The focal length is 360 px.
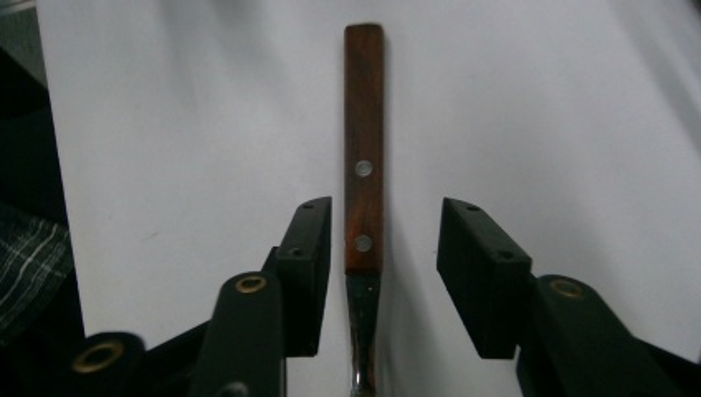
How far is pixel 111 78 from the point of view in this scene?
0.156 metres

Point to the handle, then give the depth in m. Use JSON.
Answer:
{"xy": [364, 166], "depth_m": 0.135}

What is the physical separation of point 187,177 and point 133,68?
59 mm

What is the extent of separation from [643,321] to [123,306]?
0.608ft

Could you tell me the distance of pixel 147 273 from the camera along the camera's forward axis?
0.440 feet

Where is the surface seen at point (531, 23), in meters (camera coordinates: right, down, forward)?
(0.078, -0.075, 0.153)

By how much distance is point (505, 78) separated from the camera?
14.7 cm

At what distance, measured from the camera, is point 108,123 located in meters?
0.150

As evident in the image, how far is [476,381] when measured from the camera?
4.76 inches

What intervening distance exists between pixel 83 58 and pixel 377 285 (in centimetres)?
16.1

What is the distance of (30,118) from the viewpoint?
0.235 metres

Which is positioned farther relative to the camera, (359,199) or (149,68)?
(149,68)

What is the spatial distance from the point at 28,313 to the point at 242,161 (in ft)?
0.584

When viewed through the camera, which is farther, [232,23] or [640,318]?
[232,23]

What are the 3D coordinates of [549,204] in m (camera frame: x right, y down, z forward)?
(0.075, 0.002, 0.134)

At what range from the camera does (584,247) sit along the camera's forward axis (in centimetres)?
13.0

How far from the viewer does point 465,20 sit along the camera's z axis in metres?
0.155

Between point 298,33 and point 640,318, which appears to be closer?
point 640,318
